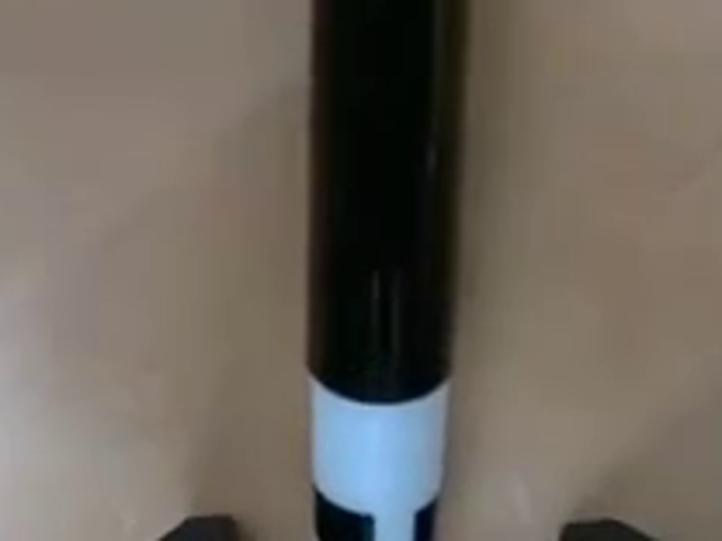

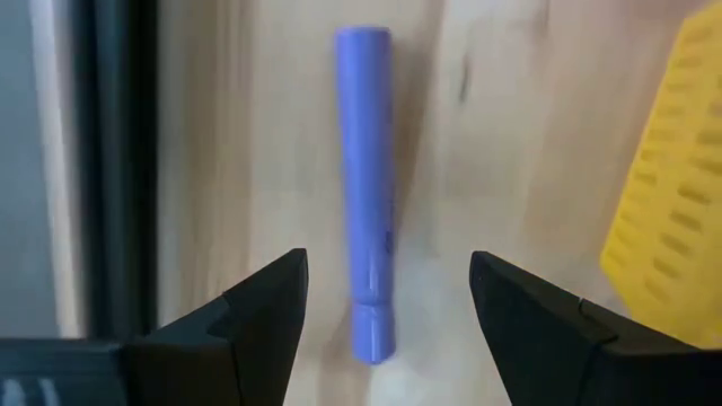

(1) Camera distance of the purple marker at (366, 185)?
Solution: 118 millimeters
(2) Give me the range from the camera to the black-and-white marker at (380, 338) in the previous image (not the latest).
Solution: 84 millimeters
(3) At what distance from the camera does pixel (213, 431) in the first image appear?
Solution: 108 millimeters
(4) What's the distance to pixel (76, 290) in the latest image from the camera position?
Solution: 138 millimeters
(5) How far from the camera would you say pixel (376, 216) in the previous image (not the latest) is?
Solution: 81 millimeters
